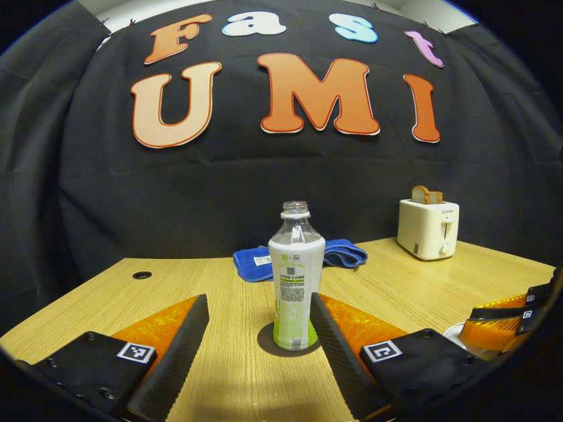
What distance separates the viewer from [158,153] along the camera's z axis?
498mm

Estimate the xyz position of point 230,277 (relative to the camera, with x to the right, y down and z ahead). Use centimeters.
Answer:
(-11.5, 17.7, 46.1)

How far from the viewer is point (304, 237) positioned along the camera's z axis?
19.5cm

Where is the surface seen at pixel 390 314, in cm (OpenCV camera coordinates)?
(17.8, 18.5, 27.0)

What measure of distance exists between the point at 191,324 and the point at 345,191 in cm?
55.0

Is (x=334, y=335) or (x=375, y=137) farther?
(x=375, y=137)

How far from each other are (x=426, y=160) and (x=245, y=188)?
62.6cm

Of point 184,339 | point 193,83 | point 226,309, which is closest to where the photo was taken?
point 184,339

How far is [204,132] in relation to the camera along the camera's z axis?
50.4cm

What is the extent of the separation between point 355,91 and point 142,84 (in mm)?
670

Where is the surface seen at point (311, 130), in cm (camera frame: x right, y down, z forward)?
(8.4, -24.1, 52.3)

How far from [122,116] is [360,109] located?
72.8 centimetres

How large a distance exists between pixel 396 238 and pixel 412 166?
11.38 inches

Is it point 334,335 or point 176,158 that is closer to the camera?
point 334,335

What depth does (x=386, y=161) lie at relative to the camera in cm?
58.5

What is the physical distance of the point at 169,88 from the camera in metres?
0.48

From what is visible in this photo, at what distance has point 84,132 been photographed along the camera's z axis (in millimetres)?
430

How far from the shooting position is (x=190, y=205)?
0.54 metres

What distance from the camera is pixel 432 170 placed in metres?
0.61

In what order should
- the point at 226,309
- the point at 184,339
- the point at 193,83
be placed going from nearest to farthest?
the point at 184,339 → the point at 226,309 → the point at 193,83

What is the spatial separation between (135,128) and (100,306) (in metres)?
0.55

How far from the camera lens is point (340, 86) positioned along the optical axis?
502mm
